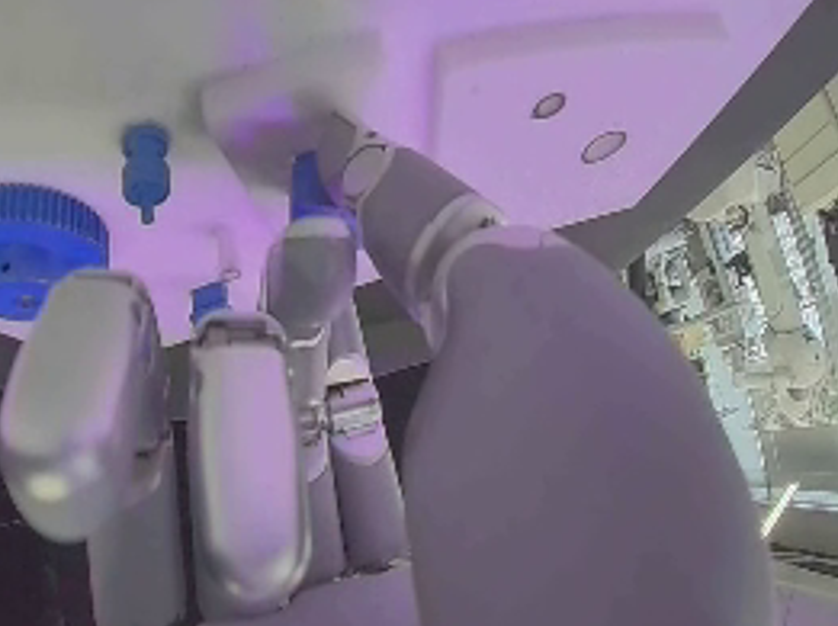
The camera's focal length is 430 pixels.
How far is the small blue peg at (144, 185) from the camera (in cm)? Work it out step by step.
True size ≈ 2.3 cm
Edges: (144, 123), (144, 223)
Apparent size = 223 − 123 = 100 px
Depth = focal length × true size / apparent size = 430 × 2.3 / 100 = 9.9 cm
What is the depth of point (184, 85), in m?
0.097
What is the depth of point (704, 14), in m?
0.123
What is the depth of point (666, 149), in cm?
20.6
